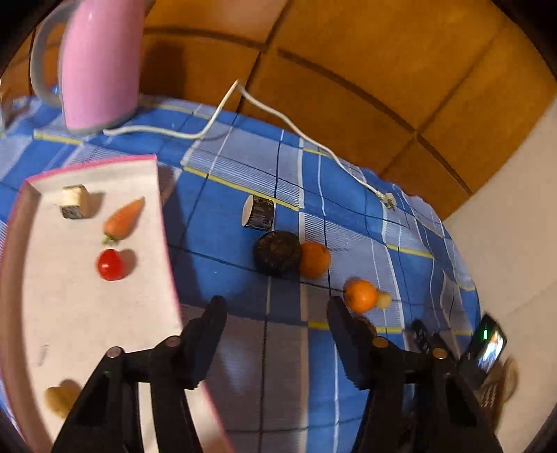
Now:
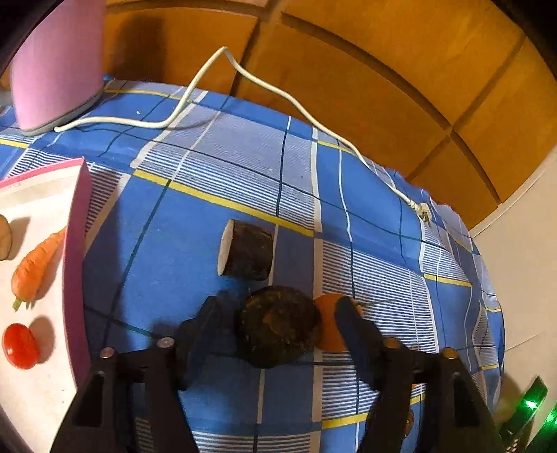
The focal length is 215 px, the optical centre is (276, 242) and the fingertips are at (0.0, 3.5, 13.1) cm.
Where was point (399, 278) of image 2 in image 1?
[363, 242]
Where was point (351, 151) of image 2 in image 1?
[329, 155]
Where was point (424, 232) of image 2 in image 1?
[386, 214]
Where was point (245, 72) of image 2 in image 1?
[250, 98]
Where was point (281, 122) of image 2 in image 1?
[276, 135]
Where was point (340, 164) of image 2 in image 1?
[320, 165]
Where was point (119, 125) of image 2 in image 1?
[162, 134]
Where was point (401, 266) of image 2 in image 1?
[365, 235]
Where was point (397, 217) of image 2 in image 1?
[363, 202]
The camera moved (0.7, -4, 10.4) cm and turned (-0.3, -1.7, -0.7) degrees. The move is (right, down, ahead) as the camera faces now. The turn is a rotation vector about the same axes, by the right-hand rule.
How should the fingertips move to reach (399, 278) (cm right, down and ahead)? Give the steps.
In image 1: (363, 242)
Lens distortion: too large to triangulate
Estimated depth: about 20.9 cm
Right of the camera: about 13.8 cm
Down from the camera: about 3.9 cm
Offset = (right, down, depth) - fingertips = (13.8, 3.9, 20.9) - (0.0, 3.5, 13.1) = (13.8, 0.4, 7.8) cm
Between the fingers? no
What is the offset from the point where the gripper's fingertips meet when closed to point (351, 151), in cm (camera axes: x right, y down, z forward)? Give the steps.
In image 1: (329, 155)
Lens distortion: too large to triangulate
Estimated depth: about 29.2 cm
Right of the camera: about 11.5 cm
Down from the camera: about -13.9 cm
Offset = (right, down, depth) - fingertips = (11.5, -13.9, 29.2) - (0.0, 3.5, 13.1) = (11.5, -17.4, 16.1) cm
Between the fingers? no
